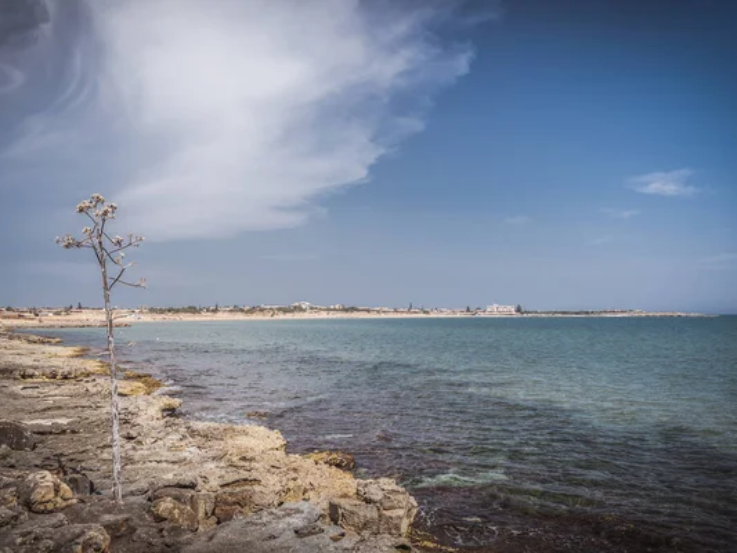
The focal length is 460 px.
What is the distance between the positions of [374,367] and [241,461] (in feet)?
128

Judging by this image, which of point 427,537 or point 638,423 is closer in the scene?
point 427,537

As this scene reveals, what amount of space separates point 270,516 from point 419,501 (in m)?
5.89

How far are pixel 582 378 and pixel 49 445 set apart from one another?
4402cm

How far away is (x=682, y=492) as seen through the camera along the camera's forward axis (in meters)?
16.7

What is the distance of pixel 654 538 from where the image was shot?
13378mm

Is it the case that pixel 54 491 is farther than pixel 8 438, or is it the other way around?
pixel 8 438

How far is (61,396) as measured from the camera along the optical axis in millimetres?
25680

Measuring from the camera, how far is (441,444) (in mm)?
22065

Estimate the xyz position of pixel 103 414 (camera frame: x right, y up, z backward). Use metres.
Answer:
(-12.82, -6.67, -21.71)

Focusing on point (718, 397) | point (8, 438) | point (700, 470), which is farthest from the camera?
point (718, 397)

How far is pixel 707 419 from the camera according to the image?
2803 centimetres

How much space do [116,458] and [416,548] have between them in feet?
26.3

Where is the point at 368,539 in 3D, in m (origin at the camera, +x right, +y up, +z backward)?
(-0.01, -6.24, -10.82)

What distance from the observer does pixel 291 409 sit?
95.8 feet

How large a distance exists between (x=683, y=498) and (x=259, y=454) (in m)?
15.0

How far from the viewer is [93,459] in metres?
15.4

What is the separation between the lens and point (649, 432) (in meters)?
25.2

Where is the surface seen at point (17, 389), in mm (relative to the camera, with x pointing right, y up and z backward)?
(-20935, -6757, -26650)

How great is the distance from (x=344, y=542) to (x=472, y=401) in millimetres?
23707

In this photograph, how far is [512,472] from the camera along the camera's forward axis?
18.4 m

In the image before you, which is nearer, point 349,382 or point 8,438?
point 8,438

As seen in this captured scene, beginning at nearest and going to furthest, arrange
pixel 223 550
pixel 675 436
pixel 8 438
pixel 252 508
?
pixel 223 550, pixel 252 508, pixel 8 438, pixel 675 436
